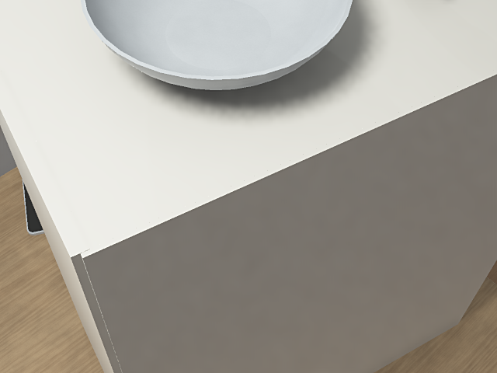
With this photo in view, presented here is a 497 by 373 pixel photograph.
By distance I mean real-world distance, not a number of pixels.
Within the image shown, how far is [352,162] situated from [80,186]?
0.187m

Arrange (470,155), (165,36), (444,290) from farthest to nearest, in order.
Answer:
1. (444,290)
2. (470,155)
3. (165,36)

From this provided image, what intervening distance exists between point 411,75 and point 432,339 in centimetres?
61.0

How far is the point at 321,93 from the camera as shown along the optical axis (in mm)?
485

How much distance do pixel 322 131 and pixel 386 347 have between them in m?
0.525

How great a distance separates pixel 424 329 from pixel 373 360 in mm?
83

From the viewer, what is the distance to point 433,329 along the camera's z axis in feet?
3.165

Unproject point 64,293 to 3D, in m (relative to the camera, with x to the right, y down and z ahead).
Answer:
(-0.279, 0.161, 1.039)

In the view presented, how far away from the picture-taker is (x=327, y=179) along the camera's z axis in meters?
0.485

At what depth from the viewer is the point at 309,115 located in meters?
0.472

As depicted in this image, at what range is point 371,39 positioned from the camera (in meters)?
0.519

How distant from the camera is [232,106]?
476 mm

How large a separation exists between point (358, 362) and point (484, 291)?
0.282 m

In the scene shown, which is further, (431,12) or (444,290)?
(444,290)

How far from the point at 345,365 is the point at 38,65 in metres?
0.560

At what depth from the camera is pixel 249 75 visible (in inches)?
16.76

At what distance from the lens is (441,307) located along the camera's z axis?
0.900 metres

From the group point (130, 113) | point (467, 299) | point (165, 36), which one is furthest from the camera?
point (467, 299)

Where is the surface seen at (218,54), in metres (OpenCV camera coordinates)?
(-0.022, -0.097, 0.501)

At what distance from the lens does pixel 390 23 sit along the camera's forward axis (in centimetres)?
53.0

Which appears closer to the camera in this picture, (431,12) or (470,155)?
(431,12)

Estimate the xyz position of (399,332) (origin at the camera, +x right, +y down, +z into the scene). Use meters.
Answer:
(0.195, 0.189, 0.887)
